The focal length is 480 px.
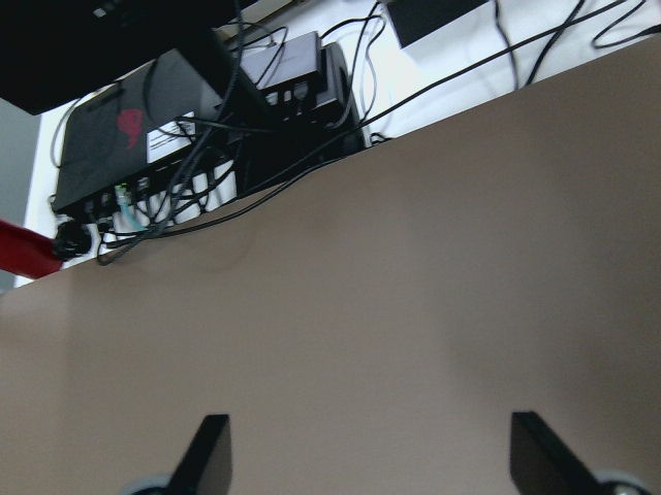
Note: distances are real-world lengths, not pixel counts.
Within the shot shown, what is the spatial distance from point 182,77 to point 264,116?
8.82 inches

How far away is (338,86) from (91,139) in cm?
44.6

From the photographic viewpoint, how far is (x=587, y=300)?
1.127ft

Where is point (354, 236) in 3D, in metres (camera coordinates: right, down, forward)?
(0.023, -0.013, 0.475)

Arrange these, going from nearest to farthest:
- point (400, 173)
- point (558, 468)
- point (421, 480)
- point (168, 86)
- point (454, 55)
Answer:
1. point (558, 468)
2. point (421, 480)
3. point (400, 173)
4. point (454, 55)
5. point (168, 86)

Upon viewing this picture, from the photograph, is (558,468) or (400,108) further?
(400,108)

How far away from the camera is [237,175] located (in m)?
0.61

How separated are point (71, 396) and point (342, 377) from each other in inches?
15.10

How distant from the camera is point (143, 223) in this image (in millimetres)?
707

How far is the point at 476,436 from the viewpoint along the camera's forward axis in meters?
0.34

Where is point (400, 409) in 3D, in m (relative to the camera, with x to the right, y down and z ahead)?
(0.055, 0.127, 0.382)

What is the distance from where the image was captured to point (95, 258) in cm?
70.0

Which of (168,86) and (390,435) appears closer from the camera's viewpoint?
(390,435)

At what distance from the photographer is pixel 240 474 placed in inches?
17.04

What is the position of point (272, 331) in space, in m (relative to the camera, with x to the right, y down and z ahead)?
(-0.059, 0.082, 0.481)

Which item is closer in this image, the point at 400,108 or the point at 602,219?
the point at 602,219

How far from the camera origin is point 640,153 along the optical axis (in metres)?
0.36

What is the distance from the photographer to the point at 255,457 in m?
0.43

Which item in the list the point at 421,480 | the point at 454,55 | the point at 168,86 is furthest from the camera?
the point at 168,86

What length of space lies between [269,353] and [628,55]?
41.1cm

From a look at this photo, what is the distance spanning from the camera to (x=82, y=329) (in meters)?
0.64

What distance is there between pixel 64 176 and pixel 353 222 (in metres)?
0.53

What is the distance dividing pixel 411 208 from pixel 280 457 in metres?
0.25
